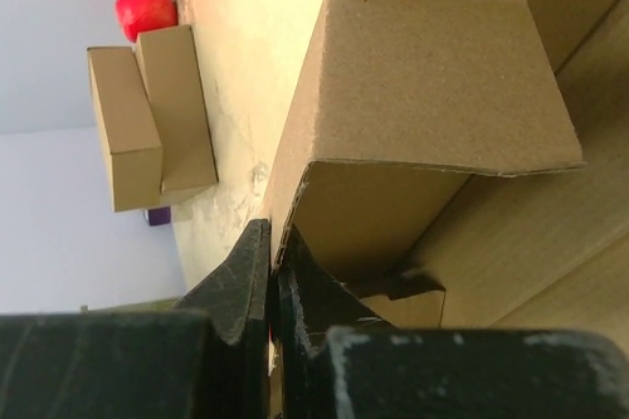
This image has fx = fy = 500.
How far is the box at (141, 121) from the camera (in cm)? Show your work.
Actual span ≈ 11.7 cm
Edges: (99, 129), (204, 110)
Span in the image = √((204 − 99)² + (129 − 110)²) = 107 px
Depth = focal length × actual span / span in the image = 500 × 11.7 / 107 = 54.7 cm
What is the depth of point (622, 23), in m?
0.134
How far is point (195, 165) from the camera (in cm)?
54.9
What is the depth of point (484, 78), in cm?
10.3
